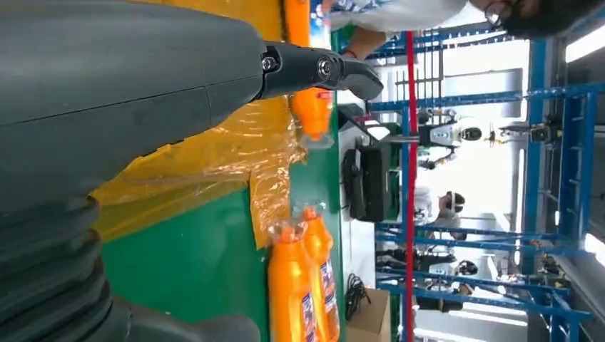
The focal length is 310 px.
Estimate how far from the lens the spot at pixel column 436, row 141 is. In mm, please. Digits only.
3834

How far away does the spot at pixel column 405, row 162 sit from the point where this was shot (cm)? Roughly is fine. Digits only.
245

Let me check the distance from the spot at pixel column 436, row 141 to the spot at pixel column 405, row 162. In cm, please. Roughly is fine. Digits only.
165

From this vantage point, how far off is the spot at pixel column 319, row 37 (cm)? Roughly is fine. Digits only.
51

